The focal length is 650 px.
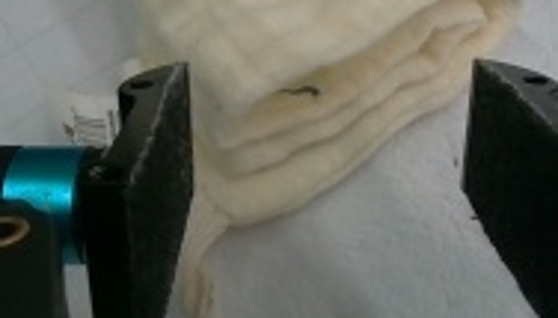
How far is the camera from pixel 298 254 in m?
0.13

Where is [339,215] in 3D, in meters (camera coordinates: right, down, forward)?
(0.013, 0.011, 0.136)

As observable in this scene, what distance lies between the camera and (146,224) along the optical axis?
2.91 inches

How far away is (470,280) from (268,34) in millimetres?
62

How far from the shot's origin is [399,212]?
0.14m

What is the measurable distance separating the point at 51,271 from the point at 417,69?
0.09m

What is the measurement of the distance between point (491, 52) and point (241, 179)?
64mm

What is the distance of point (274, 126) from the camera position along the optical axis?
0.11 meters

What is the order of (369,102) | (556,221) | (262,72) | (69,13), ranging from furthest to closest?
(69,13) → (369,102) → (262,72) → (556,221)

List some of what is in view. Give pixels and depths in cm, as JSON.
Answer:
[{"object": "cream cloth", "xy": [304, 1], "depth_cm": 11.9}]

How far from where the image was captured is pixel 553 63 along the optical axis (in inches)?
5.87

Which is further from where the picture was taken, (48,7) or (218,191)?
(48,7)

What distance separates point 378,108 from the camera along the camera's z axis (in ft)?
0.44

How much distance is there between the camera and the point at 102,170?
71 millimetres

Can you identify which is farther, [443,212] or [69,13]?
[69,13]

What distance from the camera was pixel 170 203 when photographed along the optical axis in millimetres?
83

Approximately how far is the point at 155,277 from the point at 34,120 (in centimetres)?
8.5

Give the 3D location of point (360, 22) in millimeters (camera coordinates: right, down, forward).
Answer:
(15, -25, 116)
